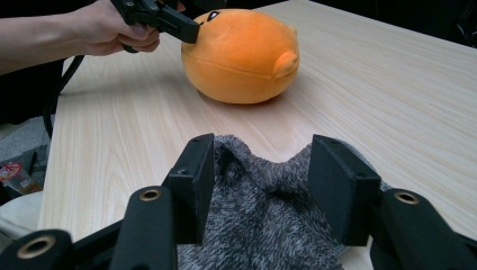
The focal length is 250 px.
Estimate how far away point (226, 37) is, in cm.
25.8
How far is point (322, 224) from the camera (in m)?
0.164
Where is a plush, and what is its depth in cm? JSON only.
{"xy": [242, 56], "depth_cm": 25.6}
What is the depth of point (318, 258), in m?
0.145
